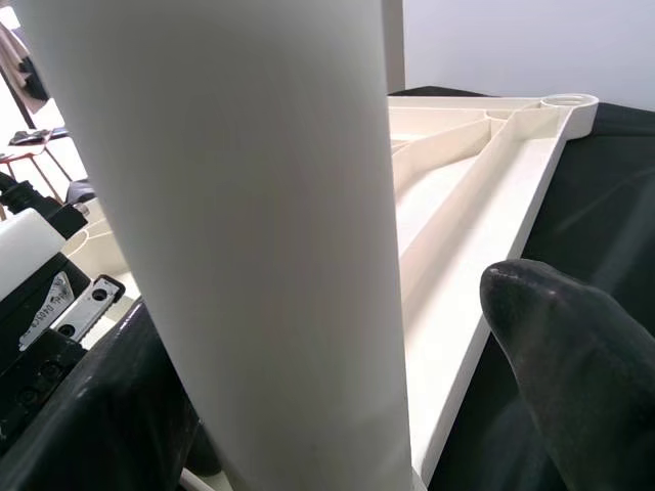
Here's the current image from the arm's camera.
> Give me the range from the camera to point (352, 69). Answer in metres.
It's roughly 0.051 metres from the lens.
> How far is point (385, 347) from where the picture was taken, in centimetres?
That's 6.4 centimetres.
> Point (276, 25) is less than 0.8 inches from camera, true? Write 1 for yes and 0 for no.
0
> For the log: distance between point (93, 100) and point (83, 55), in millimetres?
roughly 5 millimetres
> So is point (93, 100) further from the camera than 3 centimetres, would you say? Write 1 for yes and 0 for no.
1
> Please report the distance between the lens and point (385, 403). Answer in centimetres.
It's 6.6 centimetres away.
